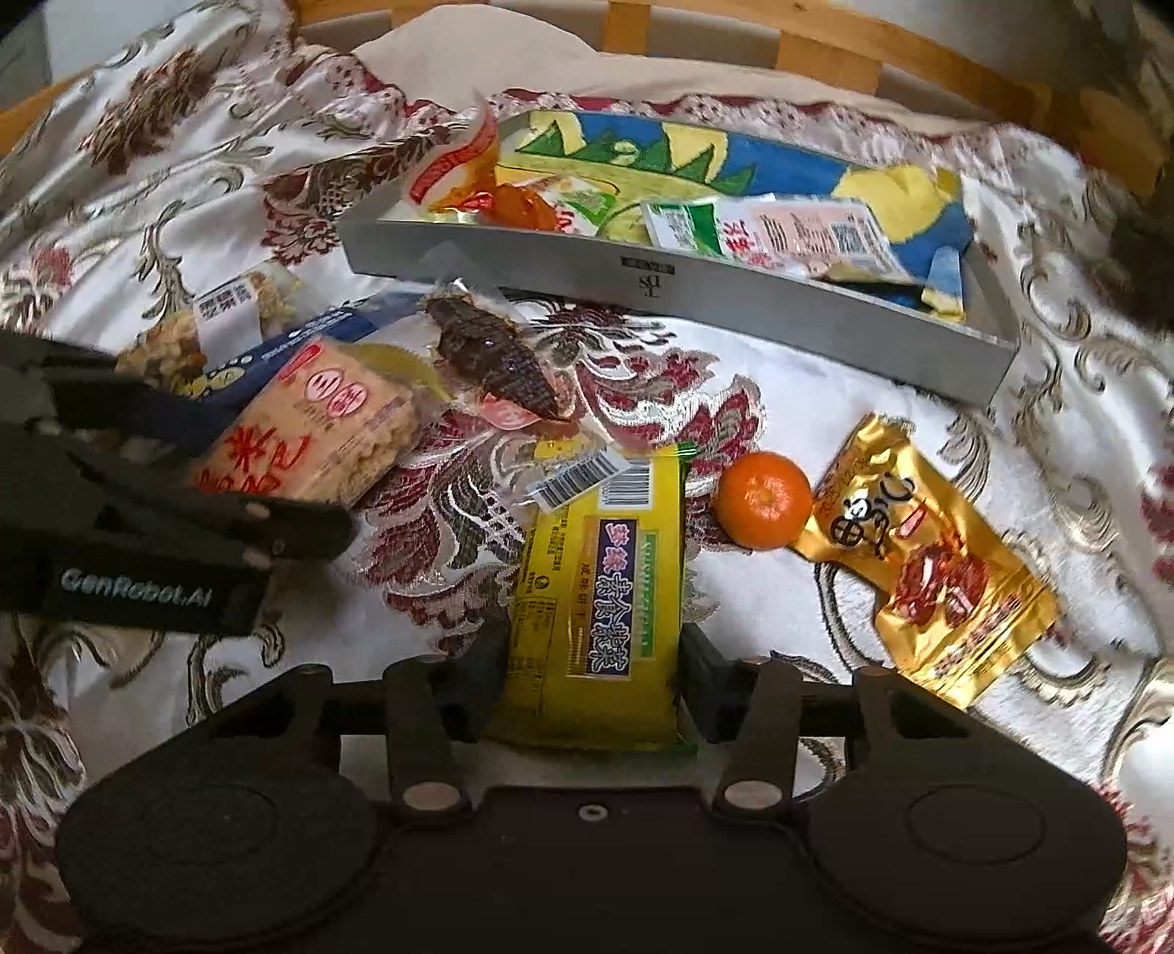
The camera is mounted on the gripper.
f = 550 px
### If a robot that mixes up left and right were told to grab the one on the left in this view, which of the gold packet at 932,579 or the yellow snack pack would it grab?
The gold packet

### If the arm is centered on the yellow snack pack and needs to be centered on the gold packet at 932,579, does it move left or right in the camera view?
Right

